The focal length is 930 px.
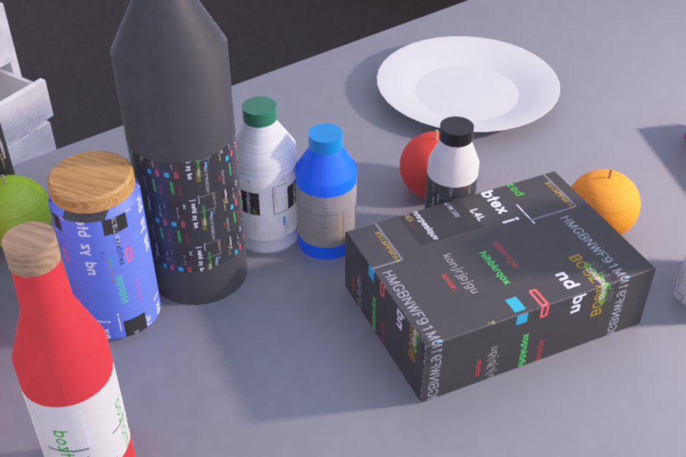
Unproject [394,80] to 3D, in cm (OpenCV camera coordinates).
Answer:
(6.0, -17.3, 108.3)

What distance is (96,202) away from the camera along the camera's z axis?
691 millimetres

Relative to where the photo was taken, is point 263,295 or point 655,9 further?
point 655,9

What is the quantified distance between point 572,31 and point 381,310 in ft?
1.992

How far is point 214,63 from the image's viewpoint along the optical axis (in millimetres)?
684

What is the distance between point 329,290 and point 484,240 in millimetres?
147

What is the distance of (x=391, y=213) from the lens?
91.7 cm

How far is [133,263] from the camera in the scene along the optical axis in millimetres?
741

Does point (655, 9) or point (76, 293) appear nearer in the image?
point (76, 293)

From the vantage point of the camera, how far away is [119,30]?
684 mm

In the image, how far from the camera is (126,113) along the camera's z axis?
2.324ft

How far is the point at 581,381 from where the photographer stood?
0.752 m

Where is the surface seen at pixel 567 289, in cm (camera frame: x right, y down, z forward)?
(17.9, 4.9, 73.9)

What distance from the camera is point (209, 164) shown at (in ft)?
2.394

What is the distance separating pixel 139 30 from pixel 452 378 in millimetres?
356

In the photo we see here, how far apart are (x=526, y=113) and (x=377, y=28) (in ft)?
5.606

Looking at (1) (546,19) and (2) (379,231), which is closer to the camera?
(2) (379,231)
